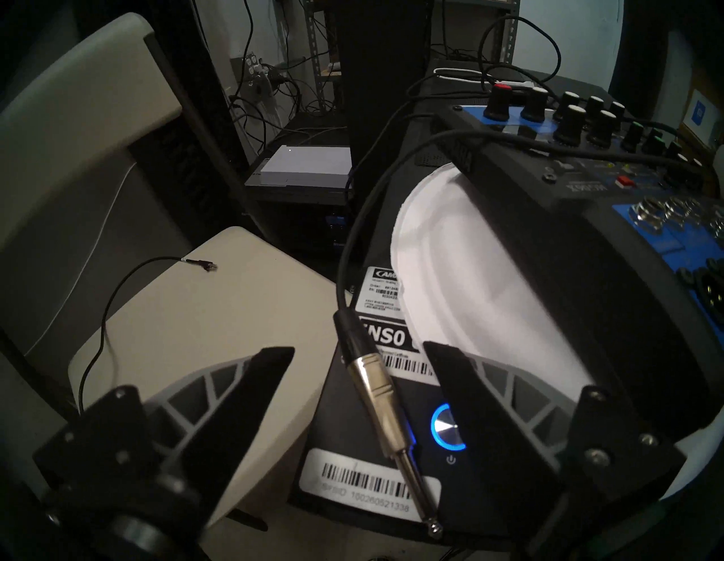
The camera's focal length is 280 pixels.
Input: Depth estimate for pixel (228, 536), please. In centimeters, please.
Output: 58.8 centimeters
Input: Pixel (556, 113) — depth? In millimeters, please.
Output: 144 millimeters
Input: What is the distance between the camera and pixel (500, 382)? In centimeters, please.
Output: 8.6 centimeters
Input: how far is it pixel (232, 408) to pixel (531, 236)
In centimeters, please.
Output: 12.7 centimeters
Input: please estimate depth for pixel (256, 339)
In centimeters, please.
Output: 39.3 centimeters
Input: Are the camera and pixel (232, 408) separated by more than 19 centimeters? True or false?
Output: false
